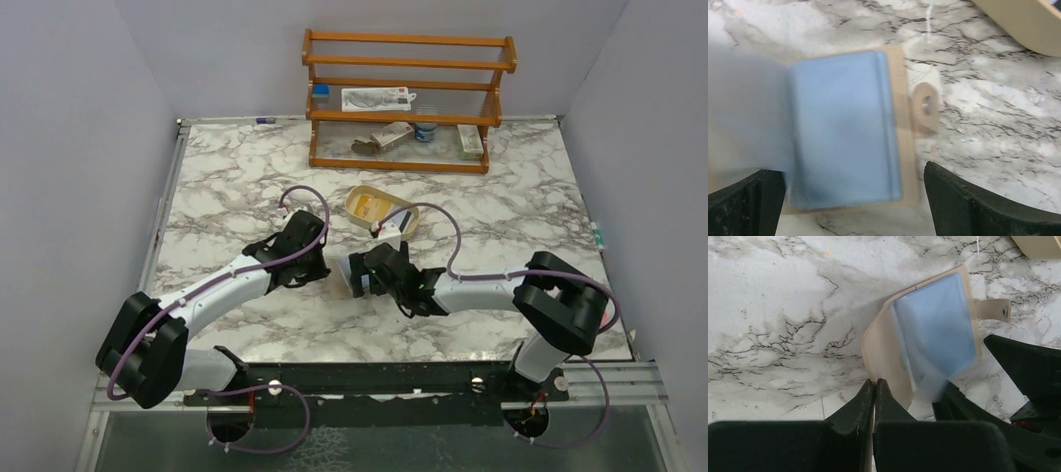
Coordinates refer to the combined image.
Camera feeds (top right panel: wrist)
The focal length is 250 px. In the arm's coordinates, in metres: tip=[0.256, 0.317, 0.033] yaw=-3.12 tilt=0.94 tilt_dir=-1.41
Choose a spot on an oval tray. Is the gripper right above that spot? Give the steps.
Oval tray: pixel (1013, 24)
Where the gripper would land: (856, 166)
Gap right in the image ≈ 0.091 m
Gap up in the image ≈ 0.078 m
Image right, in the arm's axes = (cos(yaw), sin(yaw)) = (cos(-3.12), sin(-3.12)) = (-1.000, -0.022)
Image up, in the arm's axes = (-sin(yaw), cos(yaw)) = (0.022, -1.000)
Move = gap right * image right + gap up * image up = 0.091 * (-1.000, -0.022) + 0.078 * (0.022, -1.000) = (-0.089, -0.080) m
Target = tip + move = (0.256, 0.317) + (-0.089, -0.080) = (0.167, 0.237) m
Distance to move = sqrt((-0.089)^2 + (-0.080)^2) = 0.120 m
Lined up (within 0.02 m)? 0.120 >= 0.02, so no
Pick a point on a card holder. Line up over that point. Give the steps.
Card holder: pixel (842, 124)
Where the gripper would land: (856, 166)
Gap right in the image ≈ -0.009 m
Gap up in the image ≈ 0.027 m
Image right, in the arm's axes = (cos(yaw), sin(yaw)) = (cos(-3.12), sin(-3.12)) = (-1.000, -0.022)
Image up, in the arm's axes = (-sin(yaw), cos(yaw)) = (0.022, -1.000)
Move = gap right * image right + gap up * image up = -0.009 * (-1.000, -0.022) + 0.027 * (0.022, -1.000) = (0.010, -0.027) m
Target = tip + move = (0.256, 0.317) + (0.010, -0.027) = (0.266, 0.290) m
Distance to move = sqrt(0.010^2 + (-0.027)^2) = 0.029 m
Lined up before the move (within 0.02 m)? 0.029 >= 0.02, so no
